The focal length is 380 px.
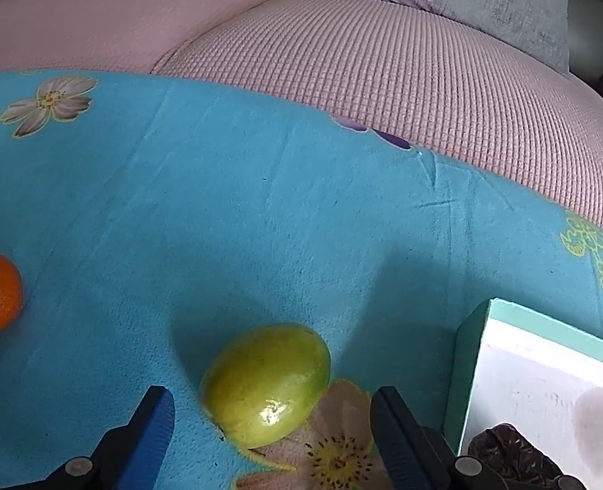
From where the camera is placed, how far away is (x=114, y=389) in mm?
128

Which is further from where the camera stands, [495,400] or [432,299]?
[432,299]

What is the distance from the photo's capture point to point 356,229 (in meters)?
0.195

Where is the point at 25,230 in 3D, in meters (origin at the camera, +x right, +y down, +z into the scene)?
(-0.150, -0.013, 0.166)

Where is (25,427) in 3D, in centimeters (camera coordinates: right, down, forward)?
(-11.3, 7.1, 10.9)

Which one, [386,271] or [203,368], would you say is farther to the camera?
[386,271]

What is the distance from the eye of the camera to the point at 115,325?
5.69 inches

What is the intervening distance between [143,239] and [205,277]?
0.128 ft

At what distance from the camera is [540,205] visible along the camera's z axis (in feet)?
0.785

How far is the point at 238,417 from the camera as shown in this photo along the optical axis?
110 millimetres

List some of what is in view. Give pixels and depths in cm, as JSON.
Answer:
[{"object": "tangerine", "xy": [5, 282], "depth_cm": 12.9}, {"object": "smooth green fruit", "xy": [268, 393], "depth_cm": 11.2}]

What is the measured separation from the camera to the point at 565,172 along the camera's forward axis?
290 mm

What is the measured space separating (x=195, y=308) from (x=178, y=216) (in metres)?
0.053

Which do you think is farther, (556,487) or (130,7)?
(130,7)

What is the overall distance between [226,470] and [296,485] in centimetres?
2.7

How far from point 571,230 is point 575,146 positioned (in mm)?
151

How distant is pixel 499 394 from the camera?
0.480 ft

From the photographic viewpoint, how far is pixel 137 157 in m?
0.206
